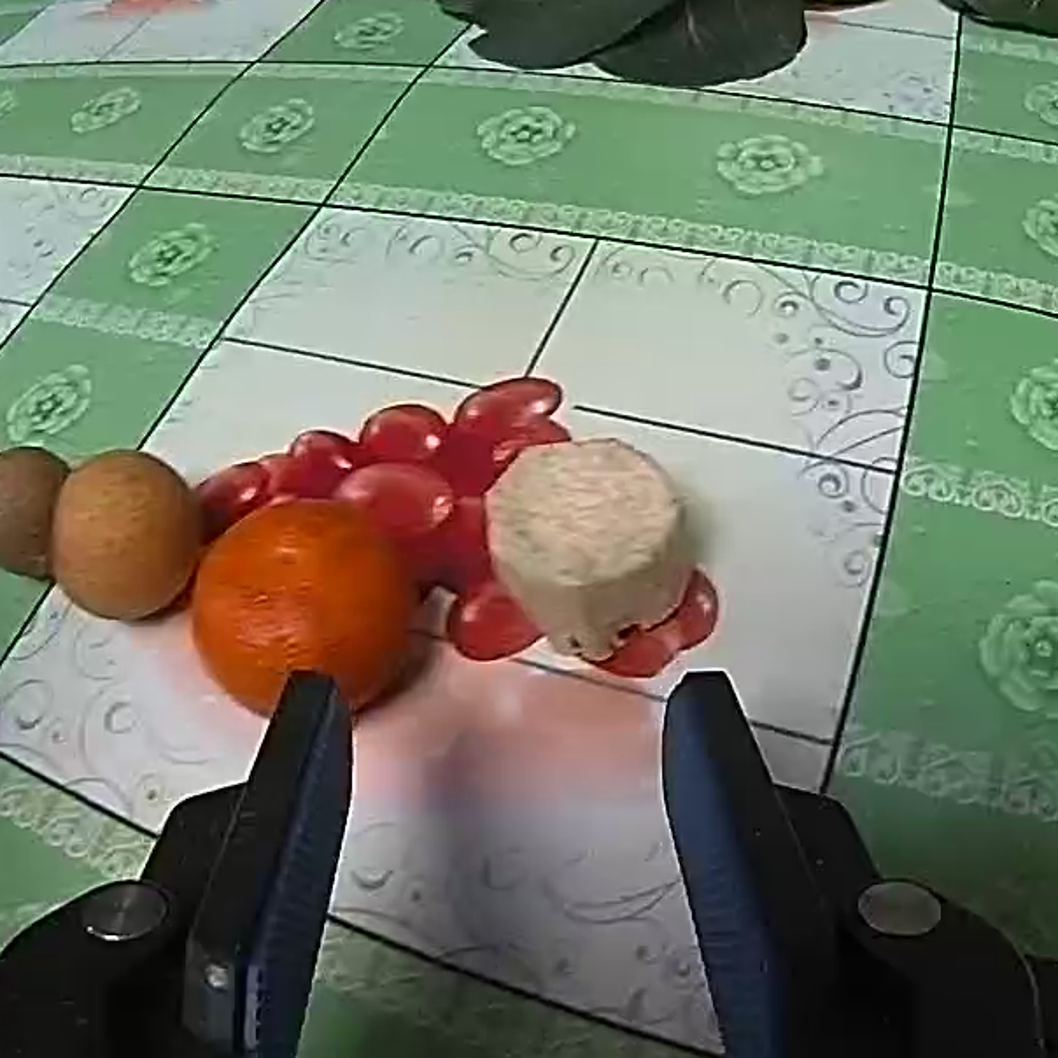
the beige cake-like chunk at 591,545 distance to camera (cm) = 15.0
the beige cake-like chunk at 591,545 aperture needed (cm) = 2.8
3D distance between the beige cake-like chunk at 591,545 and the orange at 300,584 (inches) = 1.6
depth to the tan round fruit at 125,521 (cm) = 16.5
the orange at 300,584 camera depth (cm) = 14.7
